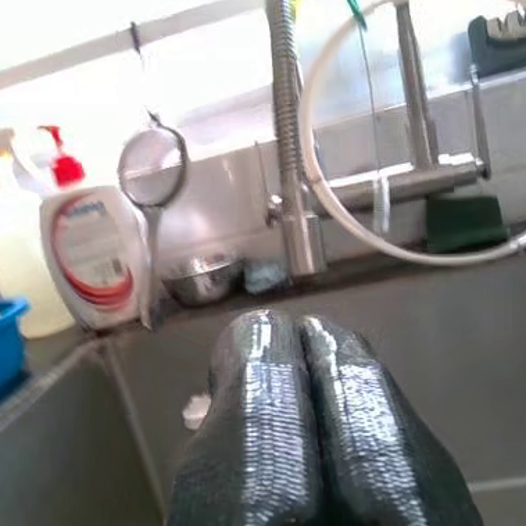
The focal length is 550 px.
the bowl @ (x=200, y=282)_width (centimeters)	7.6
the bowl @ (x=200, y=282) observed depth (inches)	20.4
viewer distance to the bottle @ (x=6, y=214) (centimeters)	53.9
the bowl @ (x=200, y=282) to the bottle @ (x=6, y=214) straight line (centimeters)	20.5
